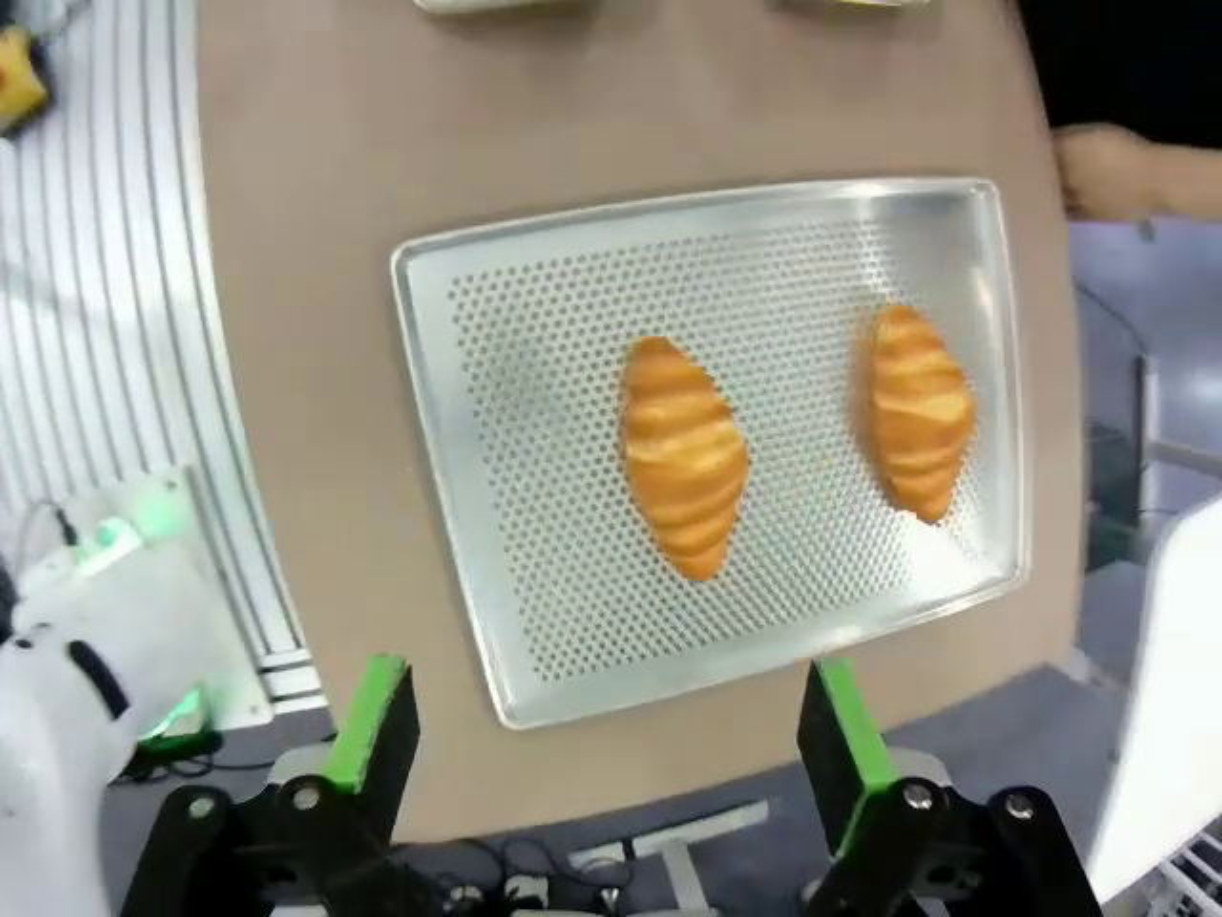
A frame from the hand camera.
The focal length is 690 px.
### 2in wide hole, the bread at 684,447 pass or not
no

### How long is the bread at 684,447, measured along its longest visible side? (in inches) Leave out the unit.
5.1

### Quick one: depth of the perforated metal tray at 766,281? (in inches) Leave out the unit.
16.0

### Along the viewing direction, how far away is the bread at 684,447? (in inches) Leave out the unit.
14.6

